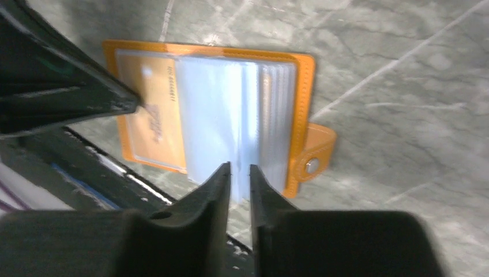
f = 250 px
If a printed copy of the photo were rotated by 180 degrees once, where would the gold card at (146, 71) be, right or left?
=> Right.
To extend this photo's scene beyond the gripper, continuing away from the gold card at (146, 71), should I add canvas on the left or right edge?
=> Right.
